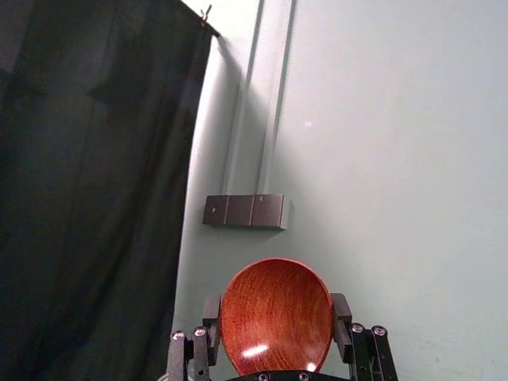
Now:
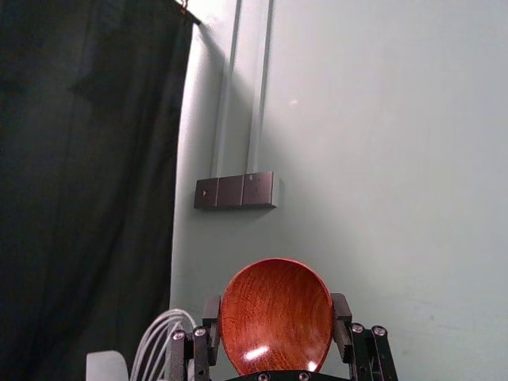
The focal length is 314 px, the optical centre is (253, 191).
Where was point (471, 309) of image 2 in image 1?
[479, 356]
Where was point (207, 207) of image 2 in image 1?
[216, 224]
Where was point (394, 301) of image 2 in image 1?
[399, 339]
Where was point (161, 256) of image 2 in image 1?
[167, 271]
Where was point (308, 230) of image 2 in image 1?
[315, 257]
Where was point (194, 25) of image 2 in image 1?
[213, 37]
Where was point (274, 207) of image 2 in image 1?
[282, 230]
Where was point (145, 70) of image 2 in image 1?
[162, 82]
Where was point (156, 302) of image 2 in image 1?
[160, 320]
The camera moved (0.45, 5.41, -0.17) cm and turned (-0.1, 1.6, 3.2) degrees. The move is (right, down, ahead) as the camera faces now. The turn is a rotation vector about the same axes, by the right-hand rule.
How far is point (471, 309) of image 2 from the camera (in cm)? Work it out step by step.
In image 1: (479, 356)
Lens distortion: small
Without the rotation = (479, 356) rotated by (0.1, -1.6, -3.2) degrees = (474, 340)
Parallax in y = 340 − 309 = 31 px
Pixels from centre = 340 − 191 = 149 px
Depth = (focal length × move down − pixels from centre × move ahead) ÷ parallax = (314 × 5.41 − 149 × (-0.17)) ÷ 31 = (1698.74 − (-25.33)) ÷ 31 = 1724.07 ÷ 31 = 55.6 cm
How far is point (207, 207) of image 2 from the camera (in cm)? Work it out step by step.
In image 1: (216, 224)
Lens distortion: small
Without the rotation = (216, 224) rotated by (0.1, -1.6, -3.2) degrees = (209, 226)
Parallax in y = 226 − 207 = 19 px
Pixels from centre = 226 − 191 = 35 px
Depth = (focal length × move down − pixels from centre × move ahead) ÷ parallax = (314 × 5.41 − 35 × (-0.17)) ÷ 19 = (1698.74 − (-5.95)) ÷ 19 = 1704.69 ÷ 19 = 89.7 cm
